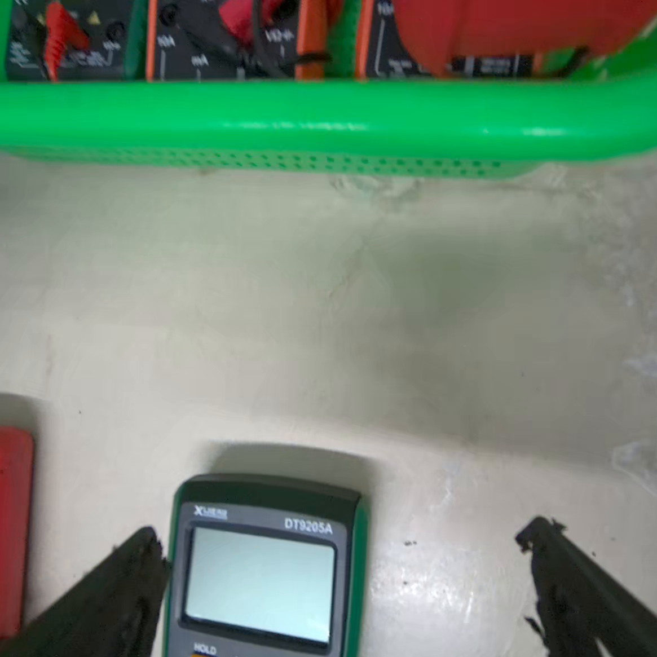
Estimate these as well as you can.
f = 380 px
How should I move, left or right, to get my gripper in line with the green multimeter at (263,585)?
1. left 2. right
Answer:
1.
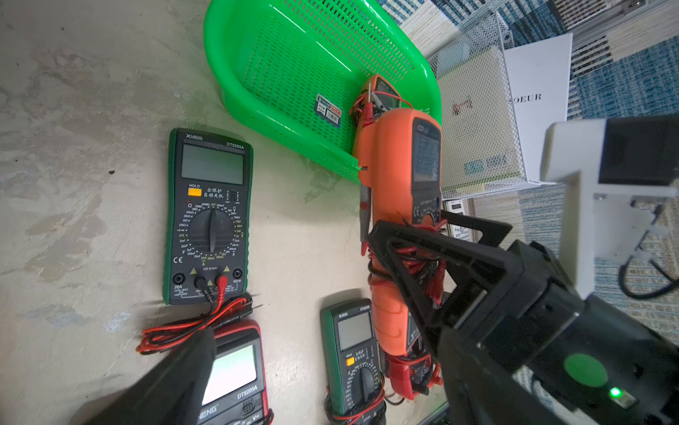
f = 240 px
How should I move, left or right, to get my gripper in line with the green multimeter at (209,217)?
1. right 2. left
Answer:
2.
